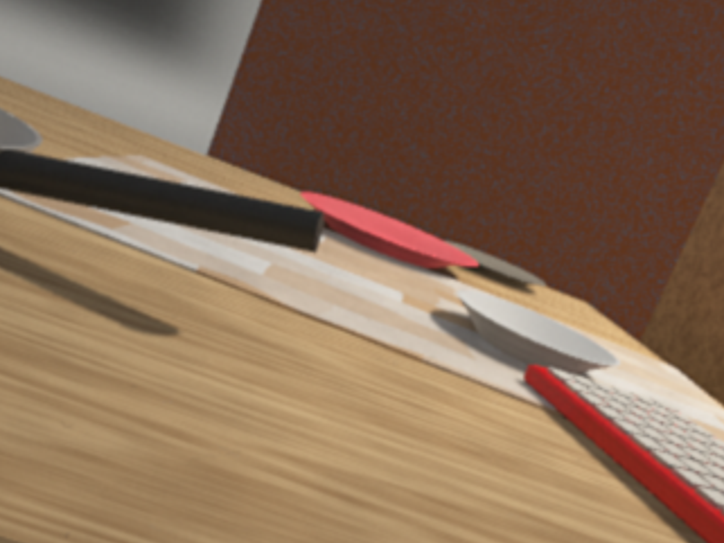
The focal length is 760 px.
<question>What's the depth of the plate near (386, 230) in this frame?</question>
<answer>About 39.2 inches from the camera.</answer>
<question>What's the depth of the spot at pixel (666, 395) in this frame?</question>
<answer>About 27.1 inches from the camera.</answer>
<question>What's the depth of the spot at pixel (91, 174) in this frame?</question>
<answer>About 15.4 inches from the camera.</answer>
